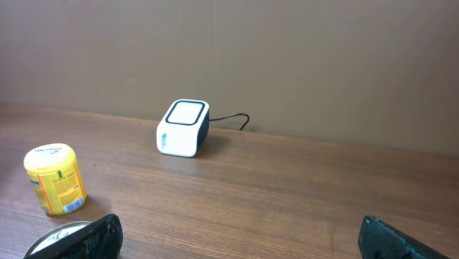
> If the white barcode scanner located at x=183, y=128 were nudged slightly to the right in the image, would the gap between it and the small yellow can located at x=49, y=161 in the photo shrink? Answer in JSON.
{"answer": "no"}
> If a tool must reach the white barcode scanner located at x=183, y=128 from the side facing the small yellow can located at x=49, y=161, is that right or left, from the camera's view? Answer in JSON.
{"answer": "left"}
